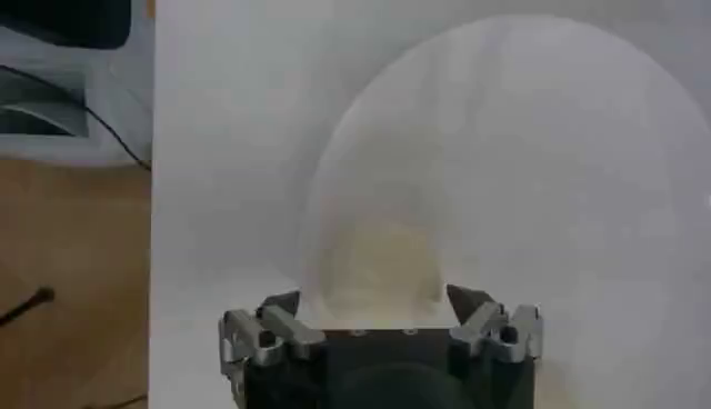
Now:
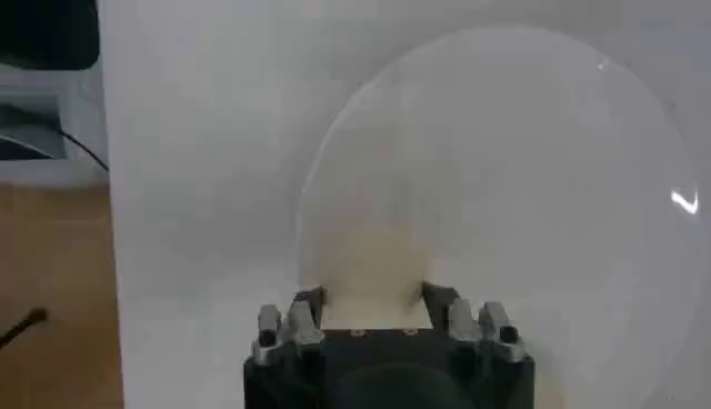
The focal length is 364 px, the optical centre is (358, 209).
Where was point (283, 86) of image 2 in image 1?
[341, 58]
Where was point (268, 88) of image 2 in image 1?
[325, 59]
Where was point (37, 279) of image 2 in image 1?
[46, 258]
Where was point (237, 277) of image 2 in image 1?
[278, 254]
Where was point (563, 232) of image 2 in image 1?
[620, 233]
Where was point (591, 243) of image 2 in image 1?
[648, 247]
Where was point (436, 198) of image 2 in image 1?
[490, 186]
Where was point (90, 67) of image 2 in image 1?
[119, 47]
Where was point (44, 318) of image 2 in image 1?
[51, 298]
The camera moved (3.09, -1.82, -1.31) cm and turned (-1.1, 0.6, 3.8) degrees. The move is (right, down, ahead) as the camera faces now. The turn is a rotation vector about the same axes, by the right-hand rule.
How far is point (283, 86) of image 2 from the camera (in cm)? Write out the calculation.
Match in image 1: (341, 58)
Lens distortion: small
Corrected for the turn = (341, 58) rotated by (1.1, -0.6, -3.8) degrees = (327, 51)
Shift in x = 327 - 283 = 44 px
Pixels from centre = 327 - 358 = -31 px
Depth = (focal length · move right - pixels from centre · move ahead) / shift = (364 · 3.09 - (-31) · (-1.31)) / 44 = (1124.76 - 40.61) / 44 = 1084.15 / 44 = 24.6 cm
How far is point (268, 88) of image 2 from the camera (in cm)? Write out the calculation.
Match in image 1: (325, 59)
Lens distortion: small
Corrected for the turn = (325, 59) rotated by (1.1, -0.6, -3.8) degrees = (311, 53)
Shift in x = 311 - 268 = 43 px
Pixels from centre = 311 - 358 = -47 px
Depth = (focal length · move right - pixels from centre · move ahead) / shift = (364 · 3.09 - (-47) · (-1.31)) / 43 = (1124.76 - 61.57) / 43 = 1063.19 / 43 = 24.7 cm
